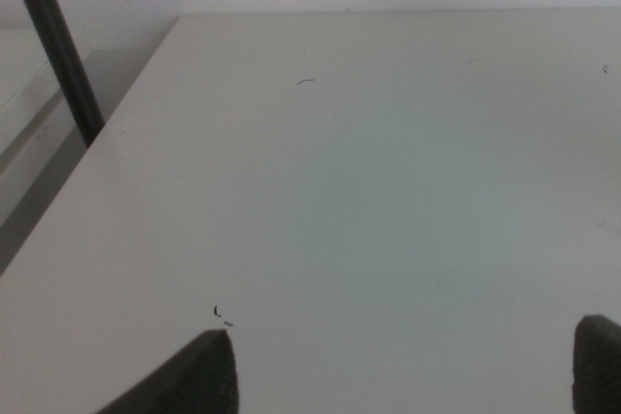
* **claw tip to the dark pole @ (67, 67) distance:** 0.378 m.
